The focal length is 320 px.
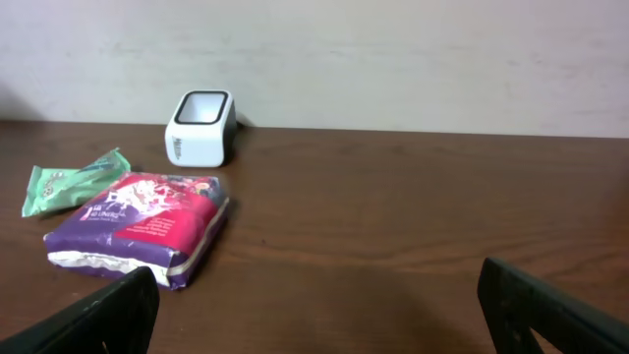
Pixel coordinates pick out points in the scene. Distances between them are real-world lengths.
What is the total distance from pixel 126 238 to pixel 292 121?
1.273 ft

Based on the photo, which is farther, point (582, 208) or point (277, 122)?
point (277, 122)

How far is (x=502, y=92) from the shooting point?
54.8 cm

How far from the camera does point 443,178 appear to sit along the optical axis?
1.497ft

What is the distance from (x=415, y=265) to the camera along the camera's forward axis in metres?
0.317

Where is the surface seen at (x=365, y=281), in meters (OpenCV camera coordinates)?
(0.051, 0.100, 0.301)

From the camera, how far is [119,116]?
2.079ft

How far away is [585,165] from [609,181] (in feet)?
0.149

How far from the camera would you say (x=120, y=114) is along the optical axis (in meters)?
0.632

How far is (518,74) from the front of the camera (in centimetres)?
53.1

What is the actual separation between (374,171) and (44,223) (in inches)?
16.92

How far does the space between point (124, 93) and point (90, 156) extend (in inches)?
6.00

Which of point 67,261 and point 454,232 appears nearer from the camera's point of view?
point 67,261

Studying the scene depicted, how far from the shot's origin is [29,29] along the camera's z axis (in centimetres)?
55.9

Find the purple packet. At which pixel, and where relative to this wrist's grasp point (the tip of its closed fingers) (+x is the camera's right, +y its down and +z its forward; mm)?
(138, 221), offset (-159, 7, 197)

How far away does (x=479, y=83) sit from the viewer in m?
0.544

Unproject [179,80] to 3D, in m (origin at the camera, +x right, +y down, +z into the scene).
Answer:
(-0.243, -0.176, 0.584)

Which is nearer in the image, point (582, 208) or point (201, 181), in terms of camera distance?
point (201, 181)
